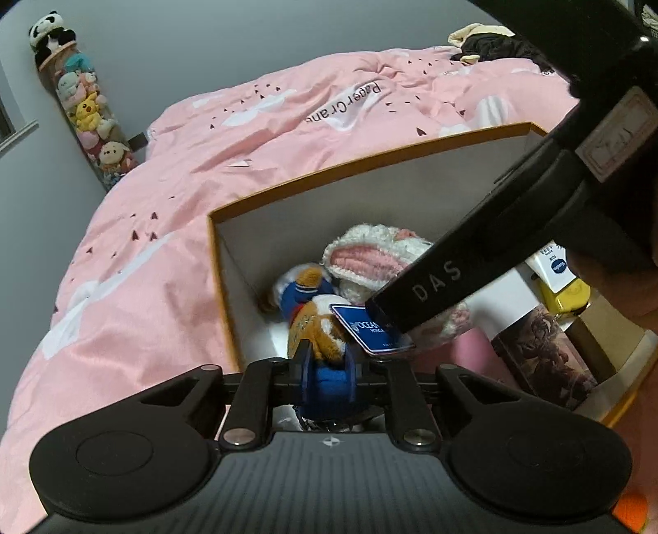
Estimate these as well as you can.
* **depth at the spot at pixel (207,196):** 13.1 inches
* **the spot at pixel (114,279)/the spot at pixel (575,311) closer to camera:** the spot at pixel (575,311)
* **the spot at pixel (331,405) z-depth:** 4.5 inches
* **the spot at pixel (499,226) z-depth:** 2.8 inches
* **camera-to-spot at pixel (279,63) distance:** 56.6 inches
